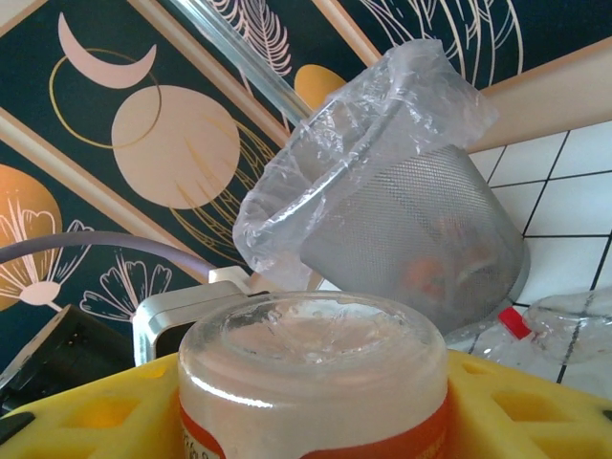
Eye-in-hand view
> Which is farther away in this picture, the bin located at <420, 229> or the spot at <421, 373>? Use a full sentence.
Comparing the spot at <421, 373> and the bin located at <420, 229>, the more distant object is the bin located at <420, 229>.
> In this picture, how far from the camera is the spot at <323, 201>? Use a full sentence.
The camera sees the spot at <323, 201> at a depth of 334 millimeters.
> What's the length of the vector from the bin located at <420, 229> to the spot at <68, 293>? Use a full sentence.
The straight-line distance between the bin located at <420, 229> and the spot at <68, 293> is 616 millimeters.
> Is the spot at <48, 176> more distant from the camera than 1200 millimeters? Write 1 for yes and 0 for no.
0
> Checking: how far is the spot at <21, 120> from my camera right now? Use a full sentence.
The distance between the lens and the spot at <21, 120> is 637 millimeters.
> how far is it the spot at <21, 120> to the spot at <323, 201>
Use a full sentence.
Measured point to point, the spot at <21, 120> and the spot at <323, 201> are 607 millimeters apart.
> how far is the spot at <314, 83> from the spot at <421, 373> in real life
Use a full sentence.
Measured in 3D, the distance from the spot at <421, 373> to the spot at <314, 83> is 802 millimeters.
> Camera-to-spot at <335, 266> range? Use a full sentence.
In this image, the depth of the spot at <335, 266> is roughly 415 millimeters.
